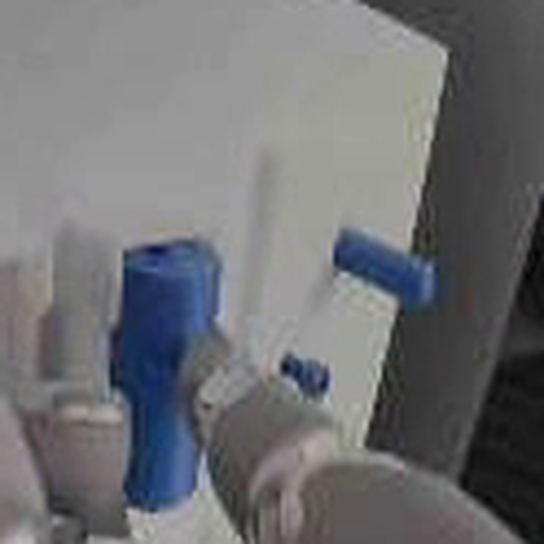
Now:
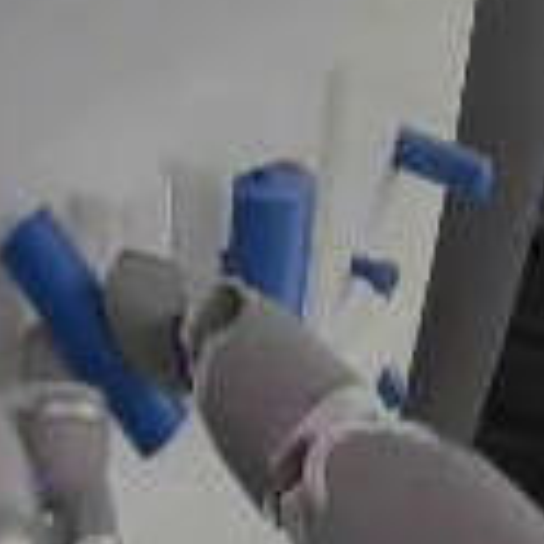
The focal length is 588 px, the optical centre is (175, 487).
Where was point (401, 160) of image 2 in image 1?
[343, 261]
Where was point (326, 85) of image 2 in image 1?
[261, 172]
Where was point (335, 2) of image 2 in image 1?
[275, 86]
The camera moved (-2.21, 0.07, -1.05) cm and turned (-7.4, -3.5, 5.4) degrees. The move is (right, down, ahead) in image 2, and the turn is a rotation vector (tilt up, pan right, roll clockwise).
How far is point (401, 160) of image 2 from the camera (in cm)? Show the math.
Same point in image 1: (343, 261)
Lens distortion: too large to triangulate
Depth ≈ 22.5 cm
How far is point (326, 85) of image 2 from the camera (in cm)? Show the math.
Same point in image 1: (261, 172)
Lens distortion: too large to triangulate
Depth ≈ 18.1 cm
